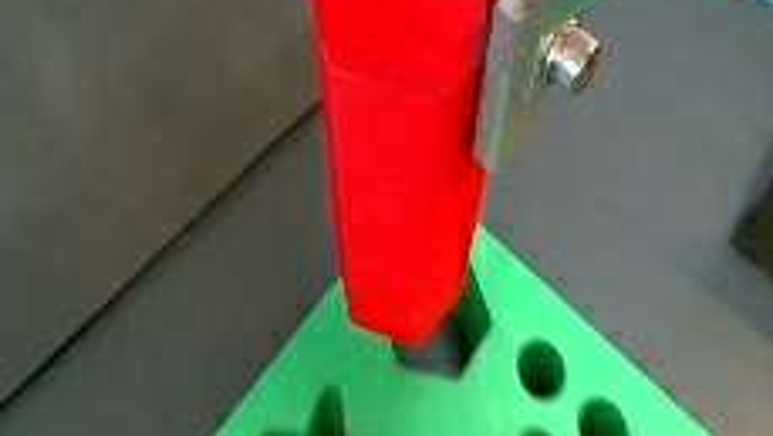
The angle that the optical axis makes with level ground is 58°.
